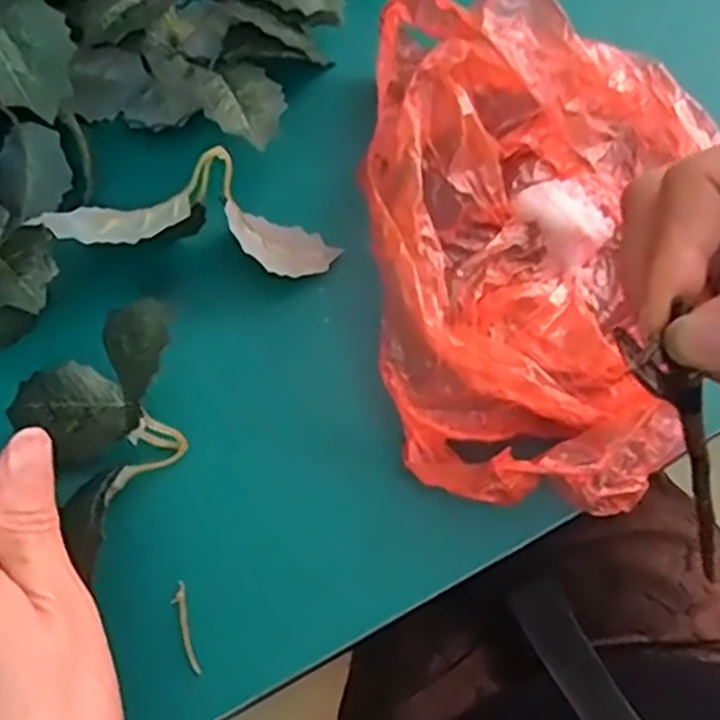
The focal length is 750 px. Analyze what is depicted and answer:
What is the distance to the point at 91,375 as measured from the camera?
11.94 inches

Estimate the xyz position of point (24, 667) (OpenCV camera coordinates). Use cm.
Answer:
(-9.0, 8.2, 20.2)

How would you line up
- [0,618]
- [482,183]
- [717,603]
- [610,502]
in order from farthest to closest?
[717,603], [482,183], [610,502], [0,618]

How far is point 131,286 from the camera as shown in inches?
13.49

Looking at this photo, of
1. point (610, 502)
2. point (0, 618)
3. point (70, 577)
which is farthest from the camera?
point (610, 502)

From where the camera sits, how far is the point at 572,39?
13.21 inches

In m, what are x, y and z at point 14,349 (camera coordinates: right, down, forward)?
(-0.152, -0.005, 0.330)

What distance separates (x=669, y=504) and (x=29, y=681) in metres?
0.37

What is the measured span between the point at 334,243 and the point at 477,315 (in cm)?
7.6

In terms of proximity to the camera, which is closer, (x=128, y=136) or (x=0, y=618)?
(x=0, y=618)

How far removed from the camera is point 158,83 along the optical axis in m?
0.38

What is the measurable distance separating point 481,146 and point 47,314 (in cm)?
20.7

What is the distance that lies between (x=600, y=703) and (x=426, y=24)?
322 millimetres

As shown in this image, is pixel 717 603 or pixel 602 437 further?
pixel 717 603

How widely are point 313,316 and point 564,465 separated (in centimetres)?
12.5

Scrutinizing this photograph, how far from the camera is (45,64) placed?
11.43 inches

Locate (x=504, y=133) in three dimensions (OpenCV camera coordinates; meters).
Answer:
(0.067, -0.104, 0.348)

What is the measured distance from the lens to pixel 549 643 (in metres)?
0.34

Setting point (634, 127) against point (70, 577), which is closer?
point (70, 577)

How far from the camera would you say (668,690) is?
370 mm

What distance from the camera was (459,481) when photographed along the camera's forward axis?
0.29 meters

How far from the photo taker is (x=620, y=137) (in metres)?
0.36

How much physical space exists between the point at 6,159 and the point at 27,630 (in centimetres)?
23.8
